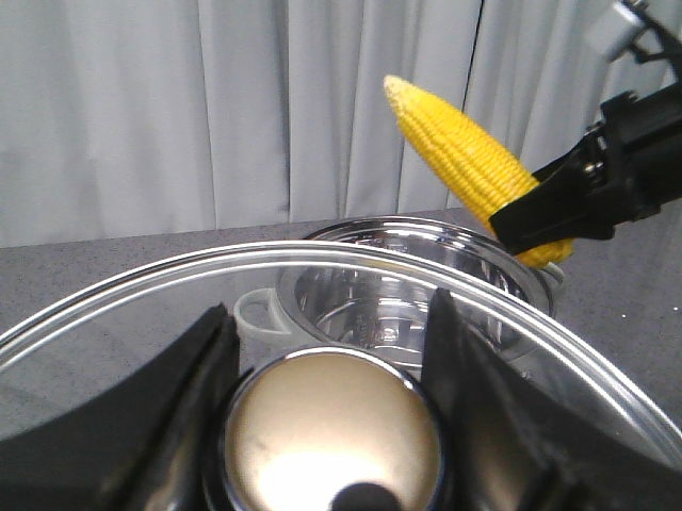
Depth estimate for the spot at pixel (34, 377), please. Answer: In camera coordinates, the spot at pixel (34, 377) has a depth of 20.1 inches.
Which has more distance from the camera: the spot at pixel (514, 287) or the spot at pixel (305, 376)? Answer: Comparing the spot at pixel (305, 376) with the spot at pixel (514, 287), the object at greater depth is the spot at pixel (514, 287).
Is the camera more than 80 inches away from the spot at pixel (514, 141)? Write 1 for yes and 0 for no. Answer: 0
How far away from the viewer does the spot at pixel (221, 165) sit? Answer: Seen from the camera, the spot at pixel (221, 165) lies at a depth of 30.0 inches.
